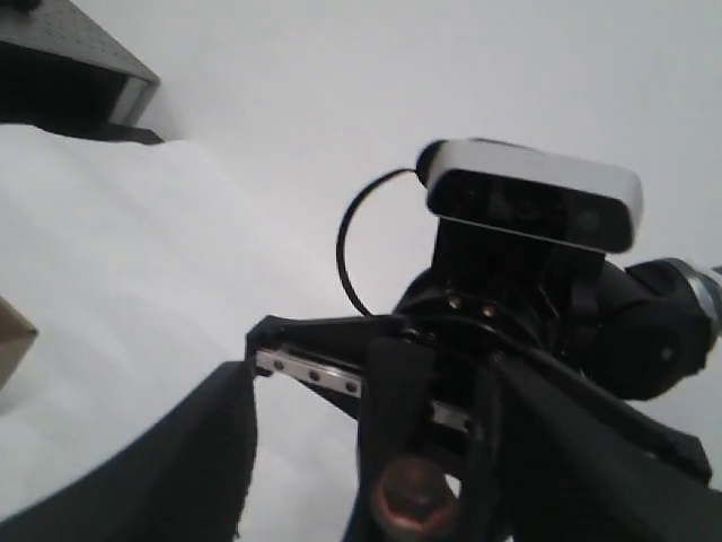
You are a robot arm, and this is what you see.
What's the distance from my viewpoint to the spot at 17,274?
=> 0.366 metres
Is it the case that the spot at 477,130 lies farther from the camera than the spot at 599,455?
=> Yes
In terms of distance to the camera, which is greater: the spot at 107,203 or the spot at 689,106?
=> The spot at 689,106
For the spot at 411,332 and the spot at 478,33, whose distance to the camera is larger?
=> The spot at 478,33
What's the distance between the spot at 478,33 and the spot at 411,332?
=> 0.587 metres
